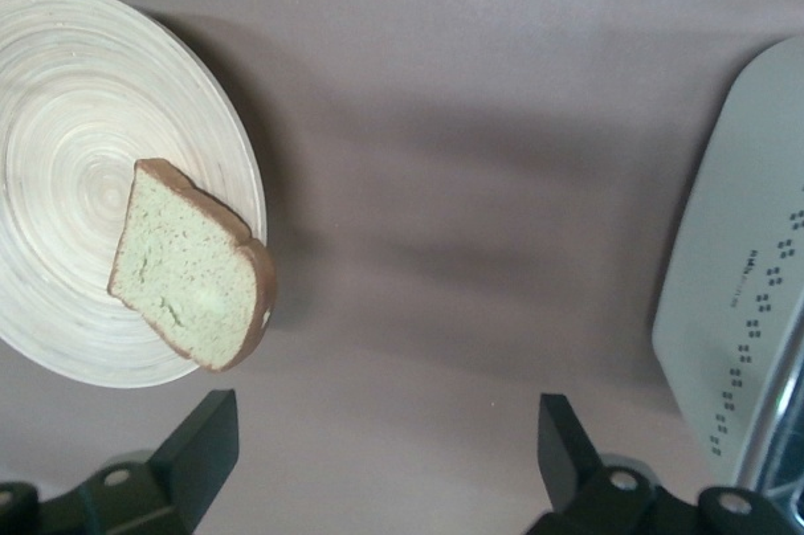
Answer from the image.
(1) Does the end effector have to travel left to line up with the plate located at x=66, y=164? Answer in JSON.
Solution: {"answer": true}
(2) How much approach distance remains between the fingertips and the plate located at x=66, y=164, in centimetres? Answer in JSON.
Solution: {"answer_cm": 27.8}
